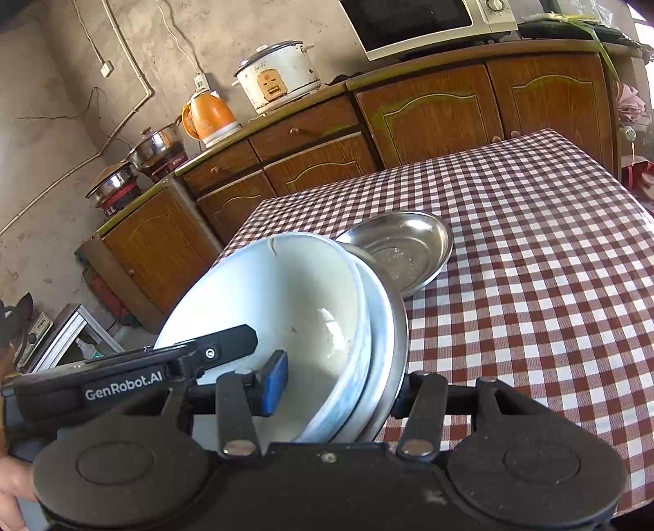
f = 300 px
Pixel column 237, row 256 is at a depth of 160 mm.
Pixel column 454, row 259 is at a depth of 384 mm.
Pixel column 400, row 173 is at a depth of 662 mm.
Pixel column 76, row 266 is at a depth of 1527 mm.
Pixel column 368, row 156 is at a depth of 832 mm.
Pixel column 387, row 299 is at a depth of 109 mm.
